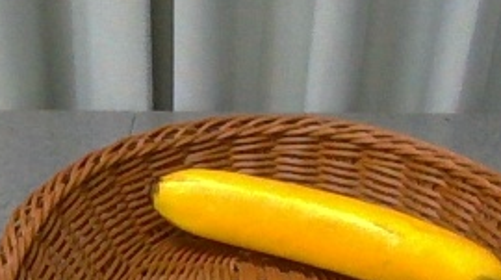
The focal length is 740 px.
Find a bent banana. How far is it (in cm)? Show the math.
Pixel: (379, 245)
Edge pixels: (328, 269), (349, 198)
Apparent size = sqrt((349 - 328)**2 + (269 - 198)**2) = 74 px
True size ~ 3.8 cm
Depth = focal length * true size / apparent size = 740 * 3.8 / 74 = 38.0 cm
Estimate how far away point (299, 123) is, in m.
0.43
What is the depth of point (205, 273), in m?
0.40
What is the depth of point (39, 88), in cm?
68.5
